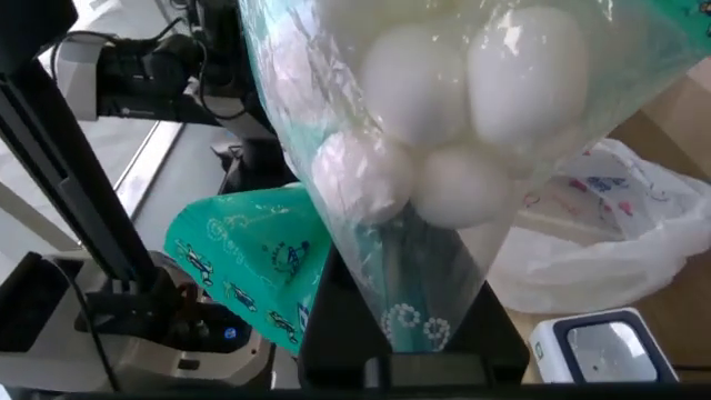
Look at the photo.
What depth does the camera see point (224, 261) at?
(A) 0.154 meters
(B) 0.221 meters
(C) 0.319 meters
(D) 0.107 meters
(D)
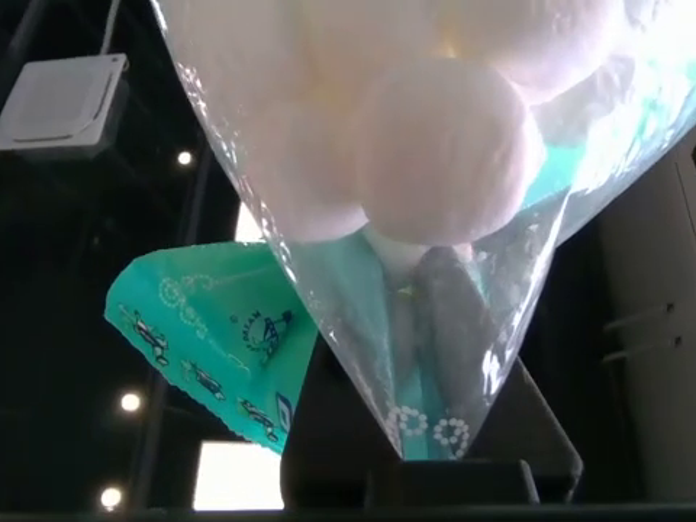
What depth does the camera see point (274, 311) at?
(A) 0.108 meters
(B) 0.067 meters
(A)
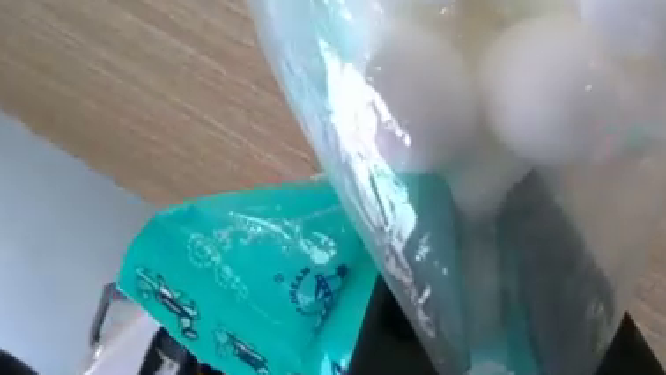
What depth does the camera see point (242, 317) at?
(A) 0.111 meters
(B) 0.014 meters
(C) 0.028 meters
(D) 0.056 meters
(A)
